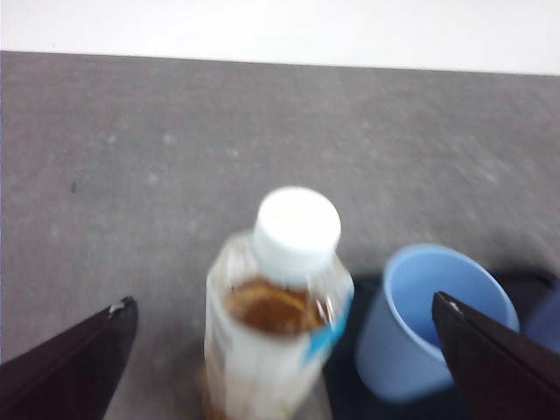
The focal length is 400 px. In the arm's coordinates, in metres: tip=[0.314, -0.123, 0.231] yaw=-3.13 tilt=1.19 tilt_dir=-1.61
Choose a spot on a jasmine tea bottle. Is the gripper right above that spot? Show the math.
Jasmine tea bottle: at (278, 306)
Going straight down, the gripper lands: below the image
Gap right in the image ~ -0.001 m
Gap up in the image ~ 0.016 m
Image right, in the arm's axes = (cos(yaw), sin(yaw)) = (cos(-3.13), sin(-3.13)) = (-1.000, -0.012)
Image up, in the arm's axes = (-sin(yaw), cos(yaw)) = (0.012, -1.000)
Move = gap right * image right + gap up * image up = -0.001 * (-1.000, -0.012) + 0.016 * (0.012, -1.000) = (0.001, -0.016) m
Target = tip + move = (0.314, -0.123) + (0.001, -0.016) = (0.315, -0.139) m
Distance to move = sqrt(0.001**2 + (-0.016)**2) = 0.016 m
Lined up (within 0.02 m)? 0.016 < 0.02, so yes
